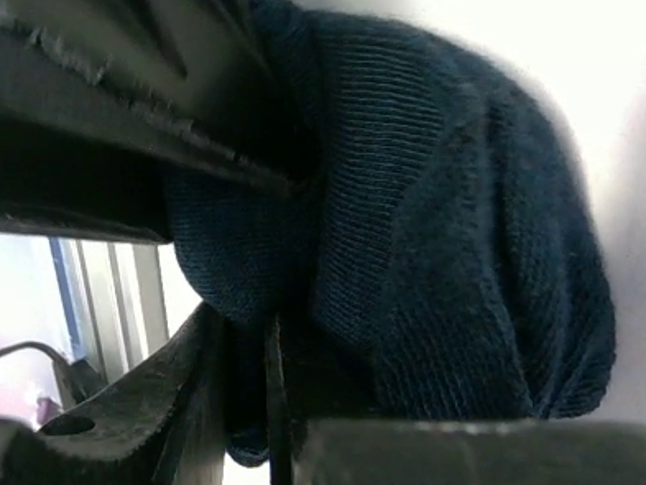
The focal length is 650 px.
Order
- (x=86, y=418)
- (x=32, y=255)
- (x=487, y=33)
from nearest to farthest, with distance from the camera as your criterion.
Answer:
(x=86, y=418)
(x=487, y=33)
(x=32, y=255)

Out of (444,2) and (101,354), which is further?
(101,354)

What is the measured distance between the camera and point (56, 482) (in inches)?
1.66

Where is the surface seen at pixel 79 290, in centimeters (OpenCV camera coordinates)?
(-10.1, 2.0, 26.2)

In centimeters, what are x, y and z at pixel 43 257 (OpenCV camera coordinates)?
(-12.2, 0.7, 27.4)

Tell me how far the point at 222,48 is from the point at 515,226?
5.0 centimetres

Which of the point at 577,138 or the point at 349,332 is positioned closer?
the point at 577,138

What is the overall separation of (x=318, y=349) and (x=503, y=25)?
5.7 centimetres

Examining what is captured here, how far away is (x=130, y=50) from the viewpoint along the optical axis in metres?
0.077

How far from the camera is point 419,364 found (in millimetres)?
96

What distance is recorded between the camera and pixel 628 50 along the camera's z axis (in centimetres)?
8.3

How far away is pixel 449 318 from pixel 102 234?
0.063m

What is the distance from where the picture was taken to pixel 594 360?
98mm

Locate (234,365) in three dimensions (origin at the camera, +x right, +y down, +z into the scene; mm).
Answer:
(-18, 25, 131)

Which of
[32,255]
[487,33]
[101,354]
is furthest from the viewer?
[32,255]

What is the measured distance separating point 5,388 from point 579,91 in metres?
0.492

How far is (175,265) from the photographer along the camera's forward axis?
197 mm

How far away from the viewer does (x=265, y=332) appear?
12.3 centimetres

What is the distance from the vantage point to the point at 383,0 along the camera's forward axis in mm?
108

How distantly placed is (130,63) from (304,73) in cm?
4.0

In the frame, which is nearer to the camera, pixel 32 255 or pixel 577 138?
pixel 577 138

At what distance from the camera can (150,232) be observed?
12.4 centimetres

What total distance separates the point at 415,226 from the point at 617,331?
0.033m
